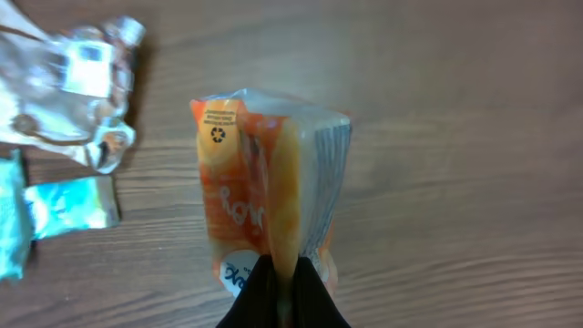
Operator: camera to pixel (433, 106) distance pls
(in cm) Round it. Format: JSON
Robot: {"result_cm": 32}
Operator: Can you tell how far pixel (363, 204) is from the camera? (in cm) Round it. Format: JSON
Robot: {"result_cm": 32}
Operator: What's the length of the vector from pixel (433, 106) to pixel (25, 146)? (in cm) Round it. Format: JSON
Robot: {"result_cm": 43}
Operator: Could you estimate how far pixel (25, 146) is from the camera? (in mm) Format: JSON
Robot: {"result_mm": 304}
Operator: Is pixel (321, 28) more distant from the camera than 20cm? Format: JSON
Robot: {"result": true}
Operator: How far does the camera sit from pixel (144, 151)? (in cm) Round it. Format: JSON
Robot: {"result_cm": 31}
